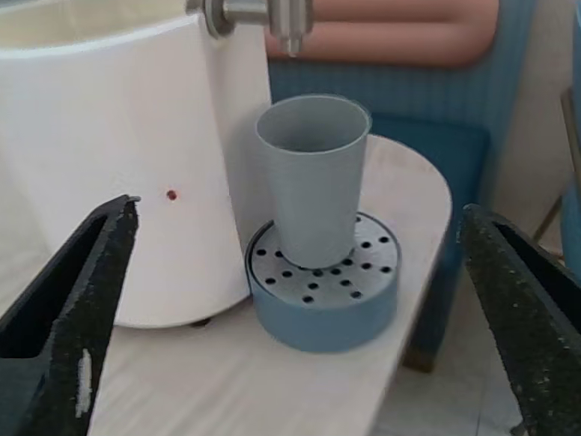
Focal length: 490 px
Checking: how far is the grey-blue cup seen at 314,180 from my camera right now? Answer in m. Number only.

0.326

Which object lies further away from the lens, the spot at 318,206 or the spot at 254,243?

spot at 254,243

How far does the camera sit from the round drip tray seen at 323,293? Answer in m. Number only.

0.368

